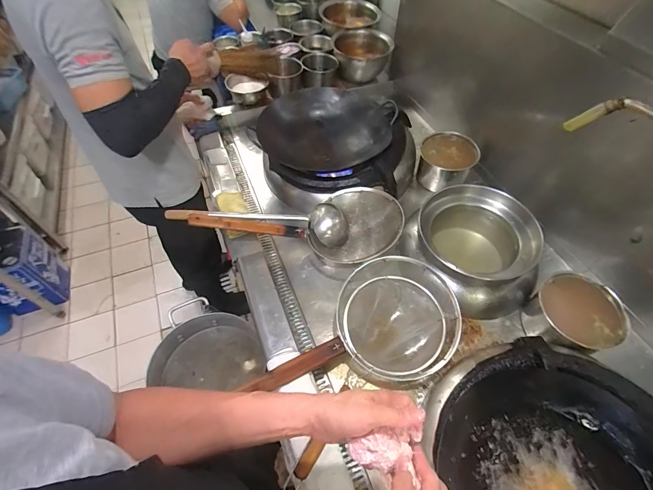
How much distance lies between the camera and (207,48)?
0.886 metres

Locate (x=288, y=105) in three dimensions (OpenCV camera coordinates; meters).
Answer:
(-0.134, -0.495, 1.180)

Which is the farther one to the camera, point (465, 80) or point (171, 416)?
point (465, 80)

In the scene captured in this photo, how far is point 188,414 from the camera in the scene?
39.9cm

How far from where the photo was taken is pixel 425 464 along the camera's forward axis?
1.326 feet

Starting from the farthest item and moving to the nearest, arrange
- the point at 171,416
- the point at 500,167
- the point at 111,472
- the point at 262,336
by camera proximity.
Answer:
1. the point at 500,167
2. the point at 262,336
3. the point at 171,416
4. the point at 111,472

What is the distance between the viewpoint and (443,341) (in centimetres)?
78.1

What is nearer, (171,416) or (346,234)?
(171,416)

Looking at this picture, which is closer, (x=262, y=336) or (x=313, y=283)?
(x=262, y=336)

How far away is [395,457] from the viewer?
0.400 m

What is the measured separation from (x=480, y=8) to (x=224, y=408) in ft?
4.404

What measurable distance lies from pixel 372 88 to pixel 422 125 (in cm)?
28.5

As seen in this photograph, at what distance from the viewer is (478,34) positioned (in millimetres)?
1149

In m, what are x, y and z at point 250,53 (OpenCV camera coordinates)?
(-0.245, -0.611, 1.062)

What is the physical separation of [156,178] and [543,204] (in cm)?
126.0

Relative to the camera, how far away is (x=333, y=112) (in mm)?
1196

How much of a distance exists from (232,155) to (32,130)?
57.49 inches

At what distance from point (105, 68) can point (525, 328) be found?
1.129m

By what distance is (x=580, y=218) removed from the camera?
106.4 cm

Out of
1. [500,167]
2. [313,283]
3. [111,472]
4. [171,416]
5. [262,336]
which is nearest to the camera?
[111,472]

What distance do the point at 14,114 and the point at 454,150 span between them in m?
2.325

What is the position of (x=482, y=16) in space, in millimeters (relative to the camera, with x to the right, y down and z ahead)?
(519, -757, 1100)

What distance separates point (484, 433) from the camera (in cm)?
64.0
